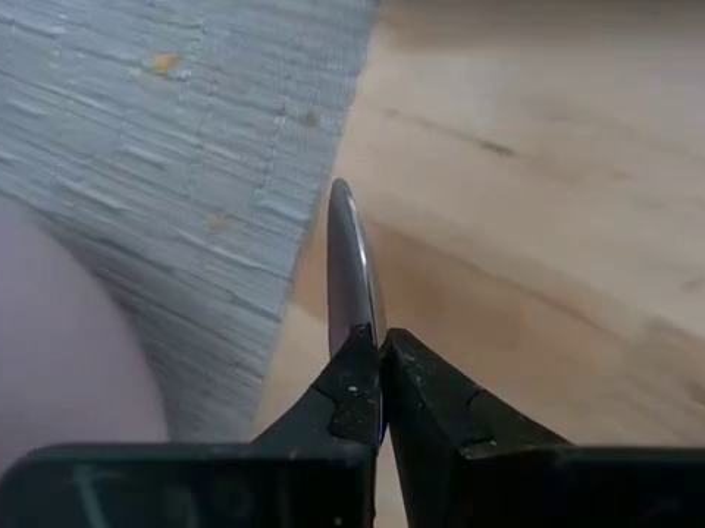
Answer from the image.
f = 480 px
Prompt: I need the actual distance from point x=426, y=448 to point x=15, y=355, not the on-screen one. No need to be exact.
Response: 8cm

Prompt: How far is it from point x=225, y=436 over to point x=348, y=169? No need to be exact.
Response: 10cm

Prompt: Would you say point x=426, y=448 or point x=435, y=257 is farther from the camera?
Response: Point x=435, y=257

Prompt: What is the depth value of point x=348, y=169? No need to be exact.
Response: 14cm

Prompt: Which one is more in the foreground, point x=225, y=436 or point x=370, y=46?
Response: Point x=370, y=46

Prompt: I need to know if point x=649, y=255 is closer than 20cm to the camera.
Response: Yes

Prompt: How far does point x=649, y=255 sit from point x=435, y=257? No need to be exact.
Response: 5cm

